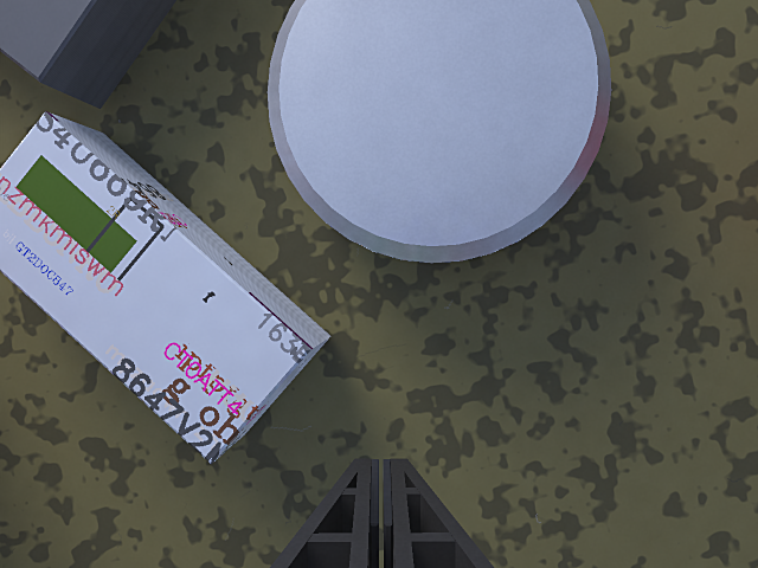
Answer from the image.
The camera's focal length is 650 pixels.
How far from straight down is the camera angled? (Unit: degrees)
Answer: 6°
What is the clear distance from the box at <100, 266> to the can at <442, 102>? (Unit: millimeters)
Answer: 27 mm
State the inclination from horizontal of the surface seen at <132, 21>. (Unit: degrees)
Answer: 90°
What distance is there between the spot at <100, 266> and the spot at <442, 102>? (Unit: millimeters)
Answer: 98 mm
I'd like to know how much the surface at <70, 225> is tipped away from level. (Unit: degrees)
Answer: 0°
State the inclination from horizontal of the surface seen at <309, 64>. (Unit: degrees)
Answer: 0°
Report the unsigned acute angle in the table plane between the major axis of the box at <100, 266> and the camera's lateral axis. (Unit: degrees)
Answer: 41°
